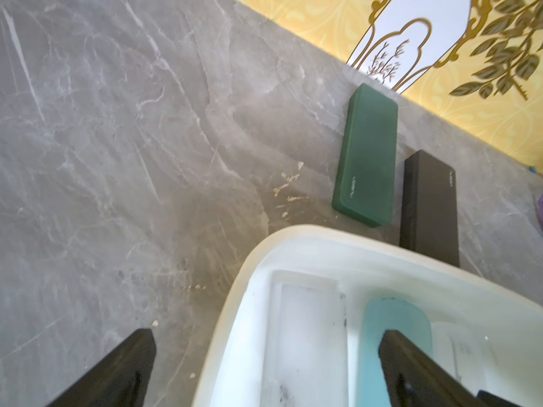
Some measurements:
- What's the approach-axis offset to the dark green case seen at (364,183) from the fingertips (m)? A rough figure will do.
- 0.21m
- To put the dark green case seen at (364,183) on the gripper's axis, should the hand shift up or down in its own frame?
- down
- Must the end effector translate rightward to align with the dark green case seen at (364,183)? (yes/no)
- yes
